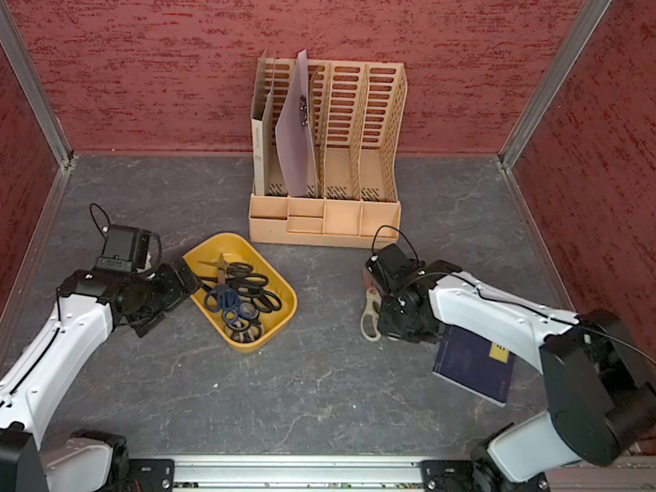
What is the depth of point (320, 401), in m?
0.84
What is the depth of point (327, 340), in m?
0.92
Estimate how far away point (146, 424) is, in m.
0.82
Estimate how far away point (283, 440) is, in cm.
80.3
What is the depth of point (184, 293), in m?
0.76
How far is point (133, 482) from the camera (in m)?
0.75
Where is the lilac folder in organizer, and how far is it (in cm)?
(299, 171), 109.9 cm
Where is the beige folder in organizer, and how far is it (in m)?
(260, 169), 0.962 m
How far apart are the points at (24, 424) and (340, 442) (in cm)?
55.4
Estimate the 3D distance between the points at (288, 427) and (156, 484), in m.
0.23
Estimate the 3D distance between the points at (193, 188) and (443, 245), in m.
0.61
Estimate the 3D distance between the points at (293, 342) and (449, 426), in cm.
31.0
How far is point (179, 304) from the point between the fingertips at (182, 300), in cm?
9.6
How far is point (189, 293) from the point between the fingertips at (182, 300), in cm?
9.8
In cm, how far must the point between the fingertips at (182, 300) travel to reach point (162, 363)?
13.7
